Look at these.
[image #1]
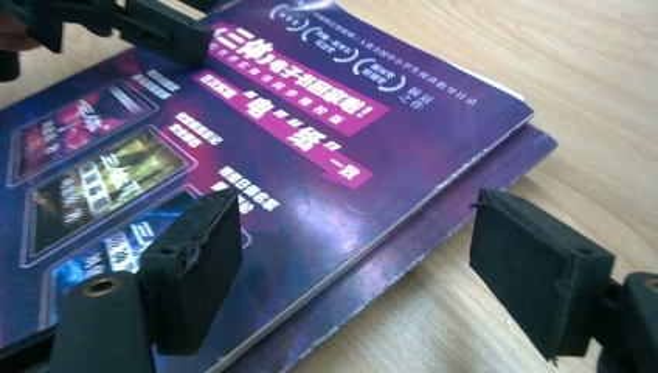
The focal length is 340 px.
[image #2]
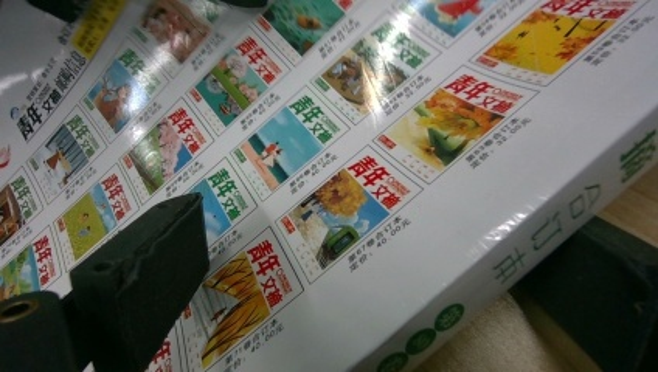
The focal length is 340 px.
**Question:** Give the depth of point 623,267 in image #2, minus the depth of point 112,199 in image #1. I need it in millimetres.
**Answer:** -70mm

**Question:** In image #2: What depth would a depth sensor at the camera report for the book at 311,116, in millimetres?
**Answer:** 105mm

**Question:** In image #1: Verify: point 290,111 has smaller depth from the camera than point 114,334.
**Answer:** No

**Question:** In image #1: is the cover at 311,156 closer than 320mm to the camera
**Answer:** Yes

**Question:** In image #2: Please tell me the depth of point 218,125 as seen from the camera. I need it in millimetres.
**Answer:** 124mm

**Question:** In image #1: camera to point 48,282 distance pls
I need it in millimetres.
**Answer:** 100mm

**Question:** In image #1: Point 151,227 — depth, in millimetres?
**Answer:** 110mm

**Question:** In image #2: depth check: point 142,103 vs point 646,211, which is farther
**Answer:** Point 142,103

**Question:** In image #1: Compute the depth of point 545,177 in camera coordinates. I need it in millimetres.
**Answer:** 149mm

